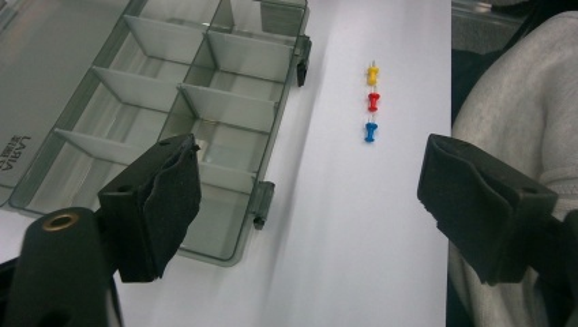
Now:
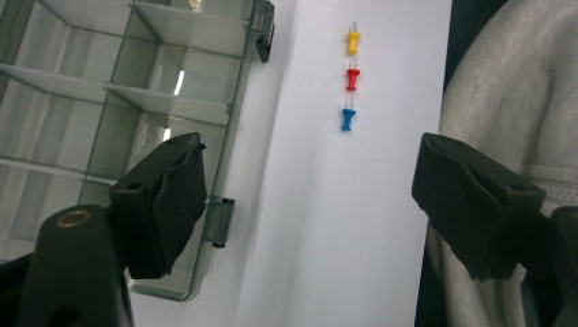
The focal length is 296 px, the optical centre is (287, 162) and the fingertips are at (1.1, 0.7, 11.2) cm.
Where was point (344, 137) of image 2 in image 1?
[368, 148]
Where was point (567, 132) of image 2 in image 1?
[565, 141]
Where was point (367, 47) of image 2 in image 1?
[384, 79]
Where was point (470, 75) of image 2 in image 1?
[475, 109]
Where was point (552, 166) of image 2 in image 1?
[556, 168]
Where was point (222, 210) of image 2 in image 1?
[265, 189]
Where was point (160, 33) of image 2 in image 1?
[218, 60]
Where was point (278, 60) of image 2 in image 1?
[311, 86]
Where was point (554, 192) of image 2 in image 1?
[562, 189]
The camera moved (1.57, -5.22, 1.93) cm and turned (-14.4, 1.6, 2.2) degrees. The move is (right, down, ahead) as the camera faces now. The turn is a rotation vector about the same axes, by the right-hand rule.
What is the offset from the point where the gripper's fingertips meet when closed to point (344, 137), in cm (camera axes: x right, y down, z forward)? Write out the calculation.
In image 1: (368, 148)
Lens distortion: small
Without the rotation = (368, 148) rotated by (14.4, -1.6, -2.2) degrees = (361, 68)
Disparity in y = 68 - 137 = -69 px
Pixels from centre = 68 - 162 = -94 px
Depth = (focal length * move down - pixels from centre * move ahead) / disparity = (296 * (-5.22) - (-94) * 1.93) / (-69) = (-1545.12 - (-181.42)) / (-69) = -1363.7 / (-69) = 19.8 cm
Right of the camera = (x - centre x) * depth / focal length = (344 - 287) * 19.8 / 296 = 3.8 cm
Down from the camera = (y - centre y) * depth / focal length = (137 - 162) * 19.8 / 296 = -1.7 cm
From the fingertips = (right, down, depth) - fingertips = (3.8, -1.7, 19.8) - (1.1, 0.7, 11.2) = (2.7, -2.4, 8.6) cm
Between the fingers? no
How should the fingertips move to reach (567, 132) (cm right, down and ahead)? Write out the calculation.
In image 1: (565, 141)
Lens distortion: small
Without the rotation = (565, 141) rotated by (14.4, -1.6, -2.2) degrees = (562, 54)
Disparity in y = 54 - 132 = -78 px
Pixels from centre = 54 - 162 = -108 px
Depth = (focal length * move down - pixels from centre * move ahead) / disparity = (296 * (-5.22) - (-108) * 1.93) / (-78) = (-1545.12 - (-208.44)) / (-78) = -1336.68 / (-78) = 17.1 cm
Right of the camera = (x - centre x) * depth / focal length = (567 - 287) * 17.1 / 296 = 16.2 cm
Down from the camera = (y - centre y) * depth / focal length = (132 - 162) * 17.1 / 296 = -1.7 cm
From the fingertips = (right, down, depth) - fingertips = (16.2, -1.7, 17.1) - (1.1, 0.7, 11.2) = (15.1, -2.4, 5.9) cm
Between the fingers? no
